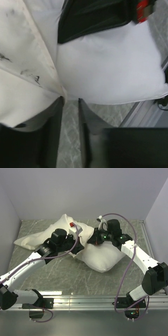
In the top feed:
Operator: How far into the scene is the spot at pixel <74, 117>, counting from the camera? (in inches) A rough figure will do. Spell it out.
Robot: fourteen inches
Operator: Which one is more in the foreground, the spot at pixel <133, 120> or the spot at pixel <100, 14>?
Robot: the spot at pixel <100, 14>
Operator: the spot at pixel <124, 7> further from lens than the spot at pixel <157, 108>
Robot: no
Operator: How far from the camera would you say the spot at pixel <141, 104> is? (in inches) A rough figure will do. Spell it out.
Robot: seventeen inches
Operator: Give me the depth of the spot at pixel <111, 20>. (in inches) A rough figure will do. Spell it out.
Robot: six inches
